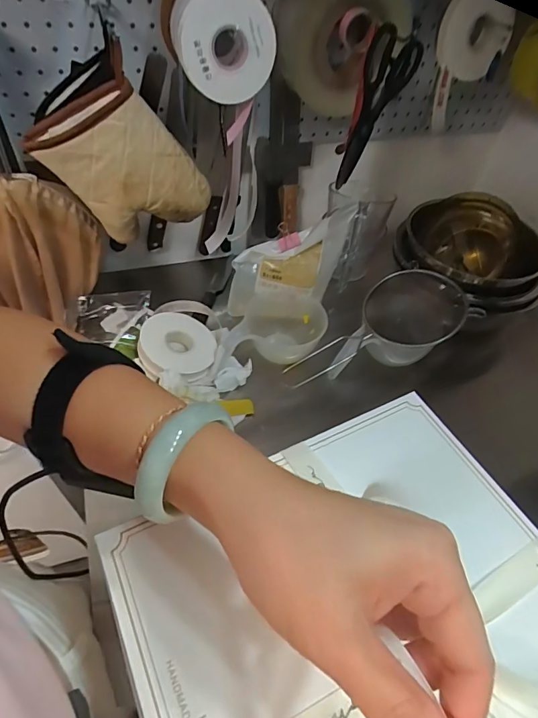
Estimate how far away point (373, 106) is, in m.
0.619
